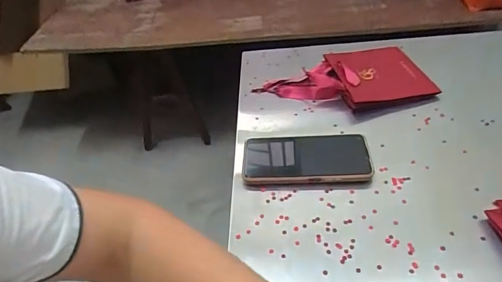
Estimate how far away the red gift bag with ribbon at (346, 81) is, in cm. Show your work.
Edge pixels: (251, 91), (424, 73)
Physical size: about 28.1 cm
Size in the image = sqrt((424 - 251)^2 + (91 - 73)^2) = 174 px
Focal length: about 360 px
Distance = focal length * physical size / size in the image = 360 * 28.1 / 174 = 58.1 cm
